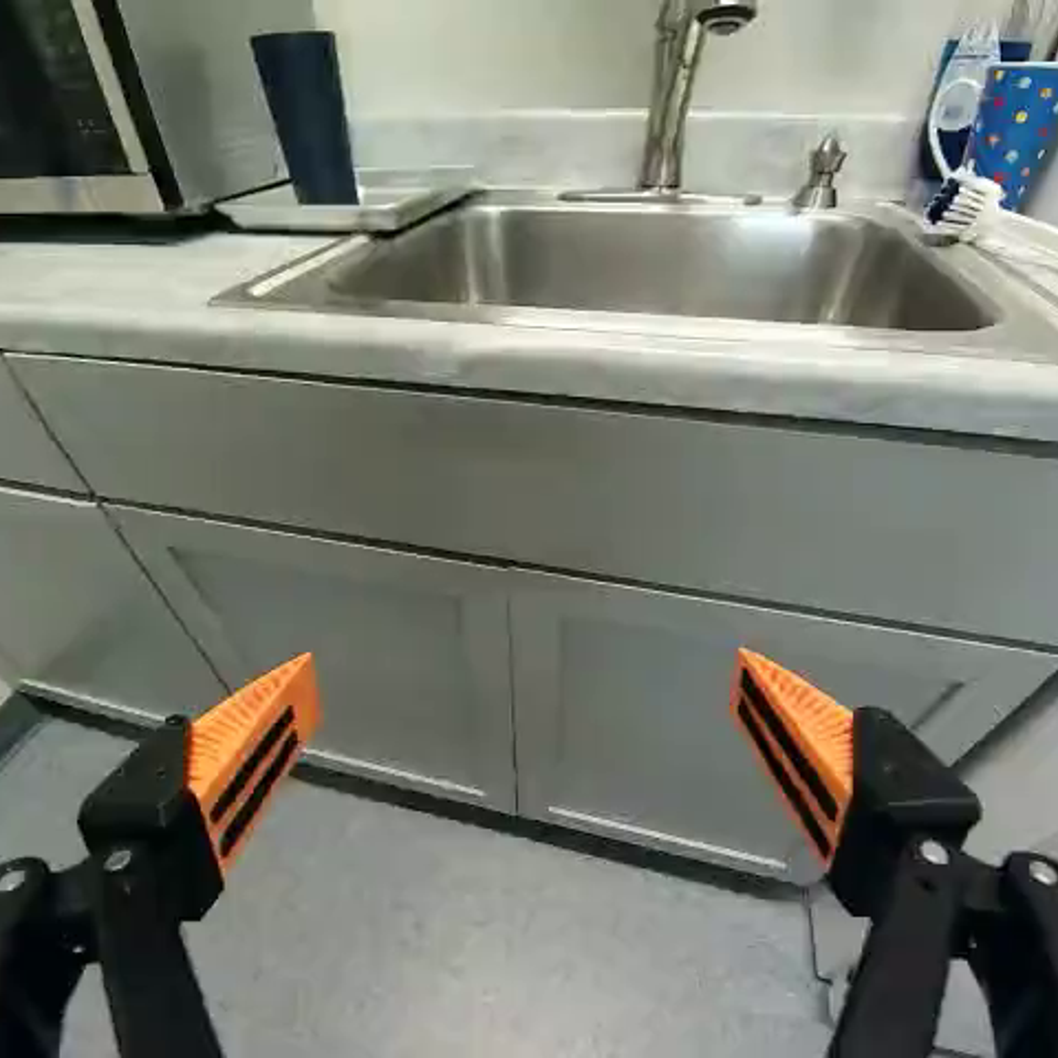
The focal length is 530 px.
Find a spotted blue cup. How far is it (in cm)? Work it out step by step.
Location: (1026, 100)
Edge pixels: (979, 109), (1056, 142)
Apparent span = √((1056 − 979)² + (142 − 109)²) = 84 px
Real span ≈ 8.7 cm
Depth = focal length × real span / apparent span = 530 × 8.7 / 84 = 54.9 cm
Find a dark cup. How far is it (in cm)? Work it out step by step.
Location: (296, 65)
Edge pixels: (275, 124), (345, 113)
Apparent span = √((345 − 275)² + (124 − 113)²) = 71 px
Real span ≈ 7.6 cm
Depth = focal length × real span / apparent span = 530 × 7.6 / 71 = 56.7 cm
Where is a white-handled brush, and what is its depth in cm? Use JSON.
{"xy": [964, 210], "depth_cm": 47.2}
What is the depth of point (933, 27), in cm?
60.5
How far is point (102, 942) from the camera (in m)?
0.089
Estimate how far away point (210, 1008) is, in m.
0.741
